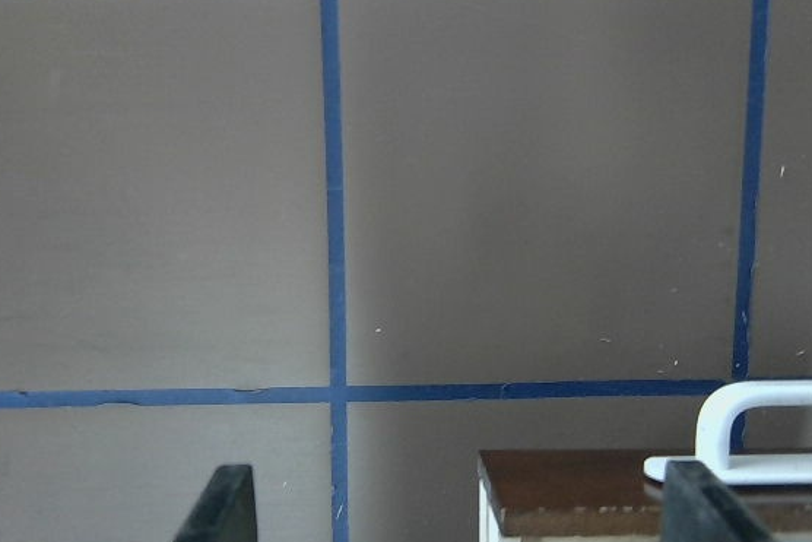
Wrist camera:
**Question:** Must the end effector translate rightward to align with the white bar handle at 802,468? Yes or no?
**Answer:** Yes.

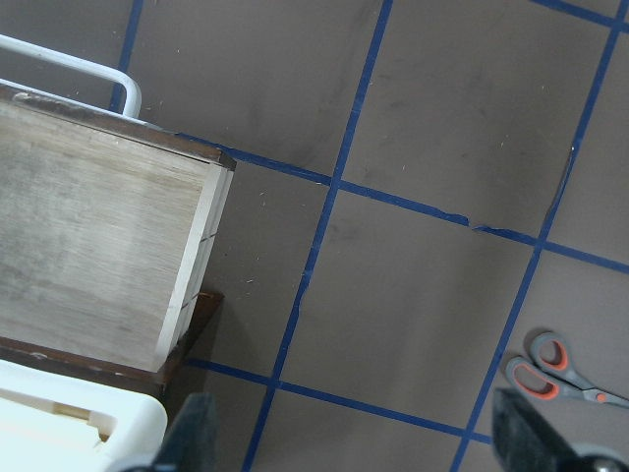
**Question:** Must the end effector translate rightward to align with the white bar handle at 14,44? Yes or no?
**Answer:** No.

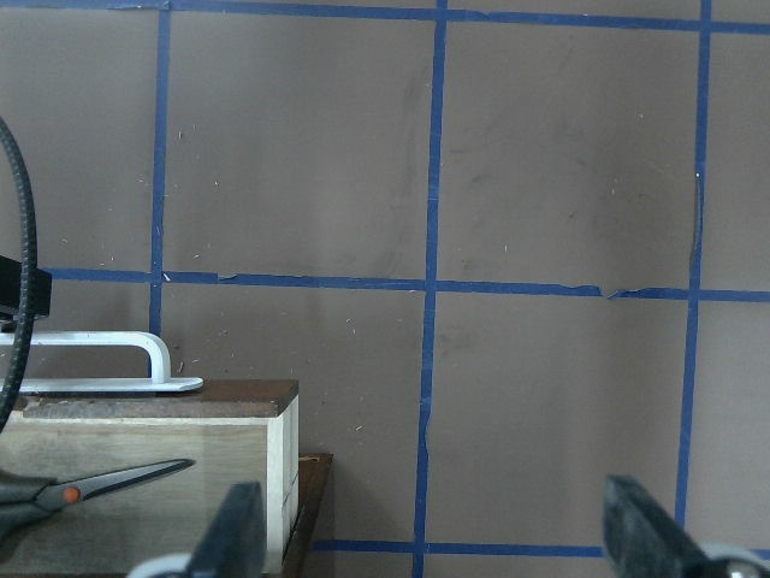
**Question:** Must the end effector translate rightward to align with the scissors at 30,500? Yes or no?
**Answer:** No.

